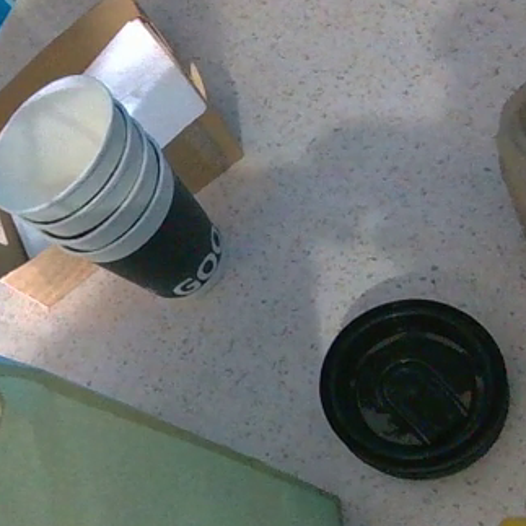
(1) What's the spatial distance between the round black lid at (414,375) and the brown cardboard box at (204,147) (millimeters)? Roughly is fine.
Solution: ~233 mm
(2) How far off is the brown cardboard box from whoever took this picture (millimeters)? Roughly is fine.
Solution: ~473 mm
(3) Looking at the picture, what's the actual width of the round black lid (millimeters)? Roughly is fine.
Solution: ~89 mm
